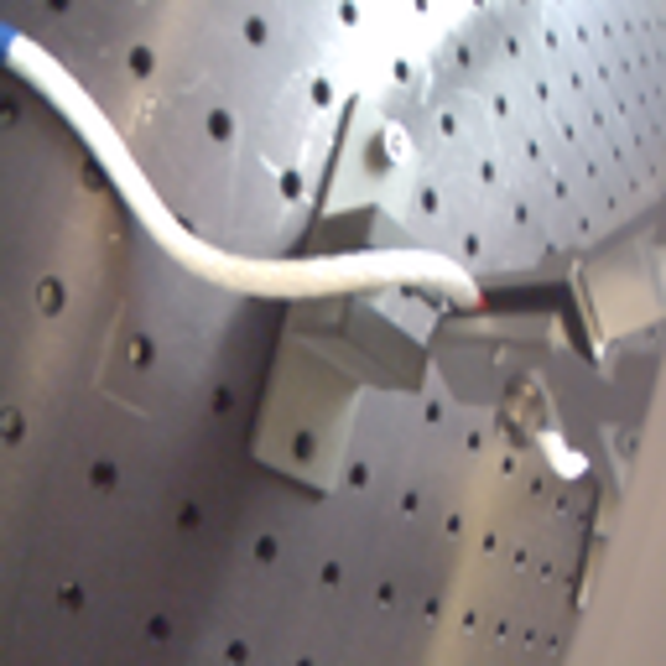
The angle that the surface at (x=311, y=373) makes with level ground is 1 degree.
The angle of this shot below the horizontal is 54 degrees.
